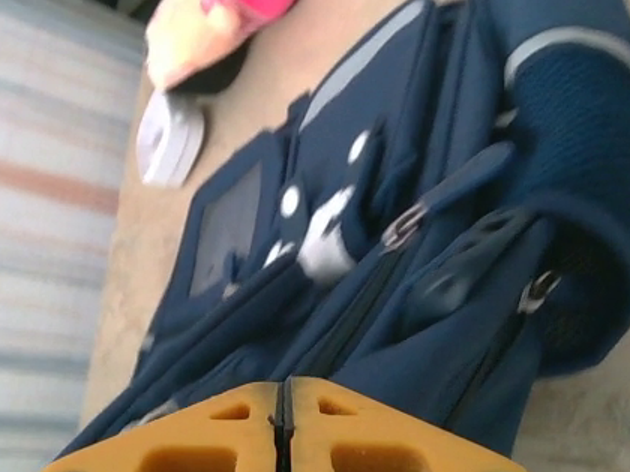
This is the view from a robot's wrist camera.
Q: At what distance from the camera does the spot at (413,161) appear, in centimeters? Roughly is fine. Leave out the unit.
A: 24
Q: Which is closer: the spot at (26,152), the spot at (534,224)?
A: spot at (534,224)
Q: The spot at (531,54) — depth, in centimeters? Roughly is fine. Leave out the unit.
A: 20
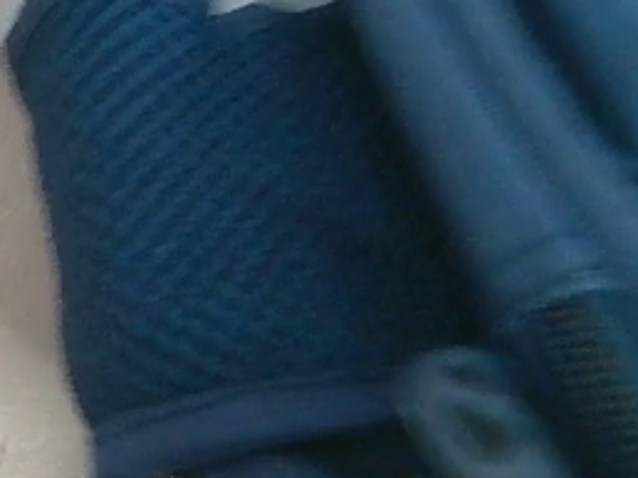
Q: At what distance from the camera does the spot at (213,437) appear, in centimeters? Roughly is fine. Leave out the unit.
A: 12
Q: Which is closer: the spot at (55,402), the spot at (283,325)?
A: spot at (283,325)
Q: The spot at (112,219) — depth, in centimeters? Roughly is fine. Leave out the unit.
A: 13
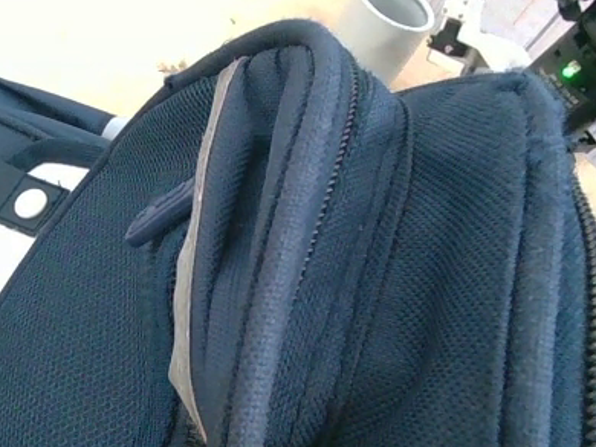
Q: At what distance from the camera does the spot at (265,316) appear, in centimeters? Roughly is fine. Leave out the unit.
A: 8
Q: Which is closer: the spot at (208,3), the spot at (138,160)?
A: spot at (138,160)
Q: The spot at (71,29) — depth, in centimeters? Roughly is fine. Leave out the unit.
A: 46
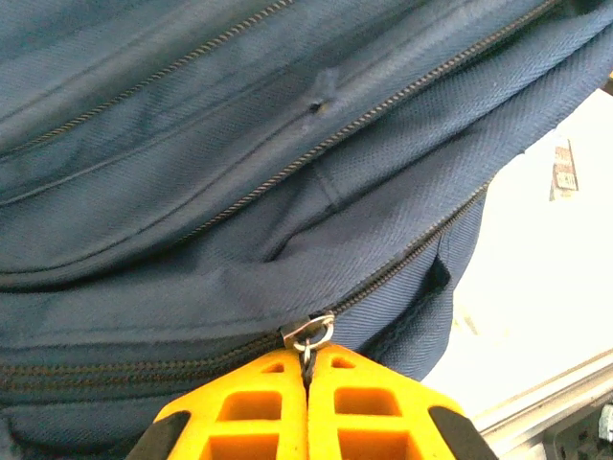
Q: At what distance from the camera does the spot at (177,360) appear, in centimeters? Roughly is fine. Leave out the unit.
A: 9
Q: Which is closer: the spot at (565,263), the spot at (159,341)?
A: spot at (159,341)
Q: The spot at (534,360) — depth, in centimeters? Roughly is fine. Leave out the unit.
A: 34
